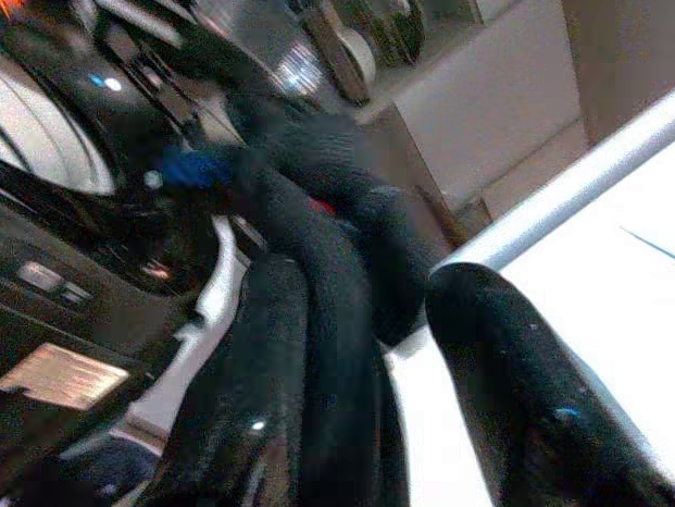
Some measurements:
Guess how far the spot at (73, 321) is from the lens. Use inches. It's 11.1 in away.
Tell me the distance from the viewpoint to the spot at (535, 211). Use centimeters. 32.1 cm, roughly.
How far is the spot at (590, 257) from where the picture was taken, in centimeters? That's 30.0 cm.
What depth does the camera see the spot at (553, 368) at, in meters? Approximately 0.063 m.
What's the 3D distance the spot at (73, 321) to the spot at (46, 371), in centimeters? Somewhere around 4.4 cm.
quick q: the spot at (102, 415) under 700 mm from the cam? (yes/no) yes
